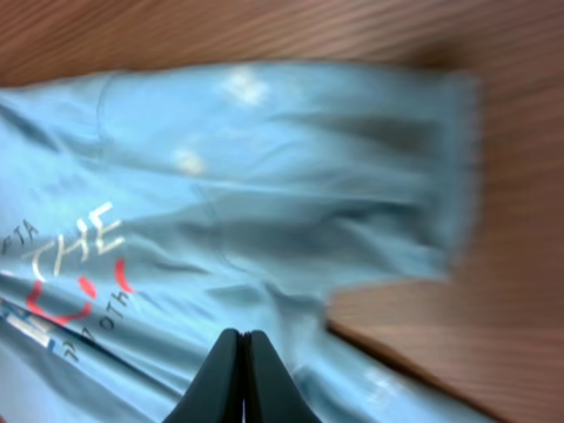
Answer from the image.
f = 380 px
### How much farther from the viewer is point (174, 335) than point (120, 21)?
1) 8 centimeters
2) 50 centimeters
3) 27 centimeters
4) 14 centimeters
1) 8 centimeters

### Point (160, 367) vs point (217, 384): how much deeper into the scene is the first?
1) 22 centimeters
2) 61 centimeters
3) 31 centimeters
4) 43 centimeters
1) 22 centimeters

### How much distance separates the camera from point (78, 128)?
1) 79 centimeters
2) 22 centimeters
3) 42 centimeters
2) 22 centimeters

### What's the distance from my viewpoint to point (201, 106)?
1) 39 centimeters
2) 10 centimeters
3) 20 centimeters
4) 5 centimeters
3) 20 centimeters

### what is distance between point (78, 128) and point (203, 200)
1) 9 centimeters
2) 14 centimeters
1) 9 centimeters

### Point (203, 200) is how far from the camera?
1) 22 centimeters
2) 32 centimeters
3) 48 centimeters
1) 22 centimeters

